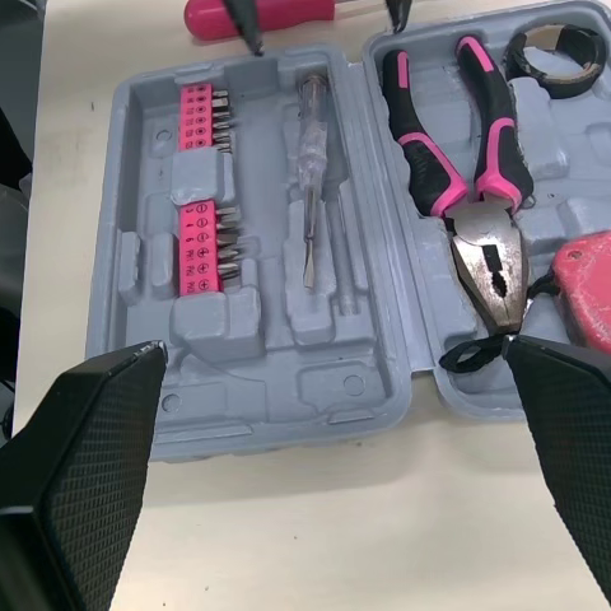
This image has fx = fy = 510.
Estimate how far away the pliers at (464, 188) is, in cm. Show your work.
Actual size ≈ 4.8 cm
Edges: (414, 201), (528, 172)
Apparent size = √((528 − 414)² + (201 − 172)²) = 118 px
Distance from the camera = focal length × actual size ÷ apparent size = 510 × 4.8 ÷ 118 = 20.7 cm
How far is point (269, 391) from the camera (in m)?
0.191
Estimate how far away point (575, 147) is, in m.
0.216
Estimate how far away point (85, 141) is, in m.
0.265
